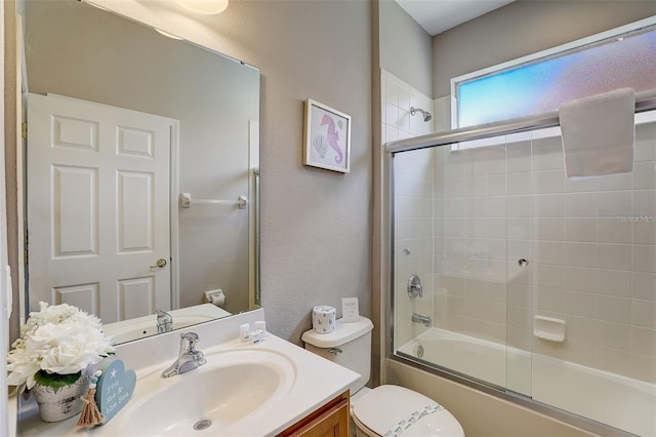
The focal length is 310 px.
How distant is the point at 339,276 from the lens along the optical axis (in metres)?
1.66

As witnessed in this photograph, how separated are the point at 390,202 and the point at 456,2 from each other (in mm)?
1454

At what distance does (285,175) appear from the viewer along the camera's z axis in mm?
1375

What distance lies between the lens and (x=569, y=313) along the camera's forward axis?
6.05 feet

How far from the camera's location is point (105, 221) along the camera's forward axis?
91cm

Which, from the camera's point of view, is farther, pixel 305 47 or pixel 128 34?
pixel 305 47

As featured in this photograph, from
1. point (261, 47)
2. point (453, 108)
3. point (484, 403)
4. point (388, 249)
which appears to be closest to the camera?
point (261, 47)

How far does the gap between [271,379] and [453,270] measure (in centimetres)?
159

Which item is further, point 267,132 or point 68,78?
point 267,132

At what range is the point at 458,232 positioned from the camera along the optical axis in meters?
2.11

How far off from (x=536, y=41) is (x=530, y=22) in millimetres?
141

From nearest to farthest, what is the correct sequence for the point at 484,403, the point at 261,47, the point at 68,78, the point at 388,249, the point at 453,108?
the point at 68,78
the point at 261,47
the point at 484,403
the point at 388,249
the point at 453,108

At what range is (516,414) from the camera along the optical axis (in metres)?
1.45

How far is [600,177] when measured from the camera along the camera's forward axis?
5.70ft

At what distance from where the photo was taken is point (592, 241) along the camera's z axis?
1.78 metres

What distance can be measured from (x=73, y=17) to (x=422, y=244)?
2012mm

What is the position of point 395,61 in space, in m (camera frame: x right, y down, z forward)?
(0.44, -1.03, 2.01)

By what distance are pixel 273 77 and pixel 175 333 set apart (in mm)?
1070

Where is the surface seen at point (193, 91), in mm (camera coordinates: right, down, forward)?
(-482, -453, 1102)

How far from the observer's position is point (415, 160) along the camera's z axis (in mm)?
2033

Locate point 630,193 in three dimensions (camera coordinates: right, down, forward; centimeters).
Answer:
(162, -13, 165)

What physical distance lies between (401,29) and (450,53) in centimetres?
54

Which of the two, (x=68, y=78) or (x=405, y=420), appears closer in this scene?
(x=68, y=78)
